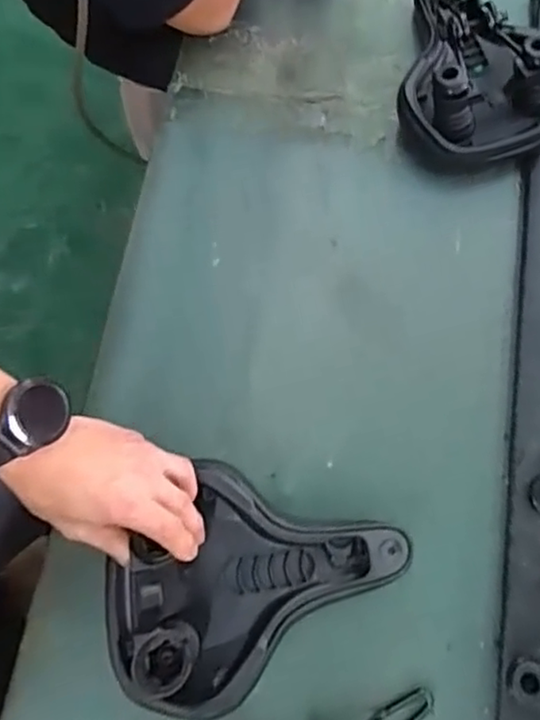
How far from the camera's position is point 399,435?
2.075 feet

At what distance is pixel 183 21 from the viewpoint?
0.653 metres

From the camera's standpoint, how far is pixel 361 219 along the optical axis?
67.2cm

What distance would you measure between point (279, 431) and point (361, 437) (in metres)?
0.081

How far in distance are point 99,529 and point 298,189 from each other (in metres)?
0.383

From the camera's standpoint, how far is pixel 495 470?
60.8cm

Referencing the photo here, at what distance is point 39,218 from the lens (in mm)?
1539

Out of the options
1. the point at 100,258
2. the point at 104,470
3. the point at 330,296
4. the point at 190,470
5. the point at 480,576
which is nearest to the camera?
the point at 104,470

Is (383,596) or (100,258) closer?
(383,596)

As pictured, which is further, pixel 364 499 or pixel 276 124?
pixel 276 124

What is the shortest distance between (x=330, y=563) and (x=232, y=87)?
51.7 centimetres

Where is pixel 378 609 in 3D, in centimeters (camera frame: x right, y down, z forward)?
(10.5, 22.3, 61.8)

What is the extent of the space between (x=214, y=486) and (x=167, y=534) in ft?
0.240

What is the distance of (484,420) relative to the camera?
2.026 feet

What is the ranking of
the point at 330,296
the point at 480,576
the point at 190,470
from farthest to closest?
1. the point at 330,296
2. the point at 480,576
3. the point at 190,470

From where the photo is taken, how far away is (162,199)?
2.208ft

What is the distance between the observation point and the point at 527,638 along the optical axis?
22.85 inches

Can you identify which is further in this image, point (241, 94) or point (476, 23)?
point (241, 94)

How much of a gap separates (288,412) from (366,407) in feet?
0.257

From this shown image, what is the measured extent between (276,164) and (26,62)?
43.58 inches

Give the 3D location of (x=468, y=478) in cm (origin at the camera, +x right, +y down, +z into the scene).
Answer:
(19.3, 11.0, 61.0)

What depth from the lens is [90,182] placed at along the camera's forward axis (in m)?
1.528

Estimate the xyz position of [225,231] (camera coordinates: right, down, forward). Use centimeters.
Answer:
(-4.5, -14.1, 67.7)
